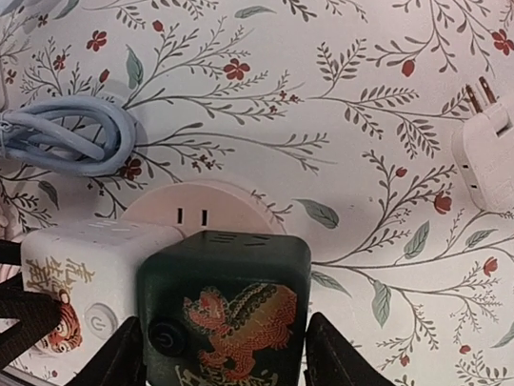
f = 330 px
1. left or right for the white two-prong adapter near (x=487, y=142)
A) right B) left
A)
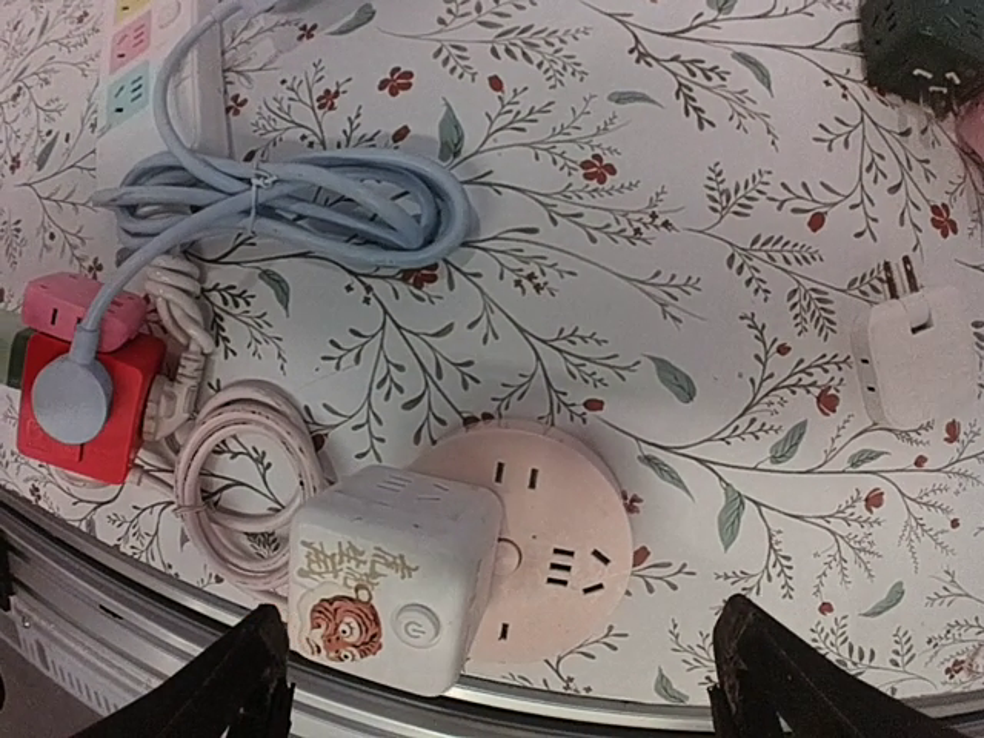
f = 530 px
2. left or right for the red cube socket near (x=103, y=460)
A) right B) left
B)
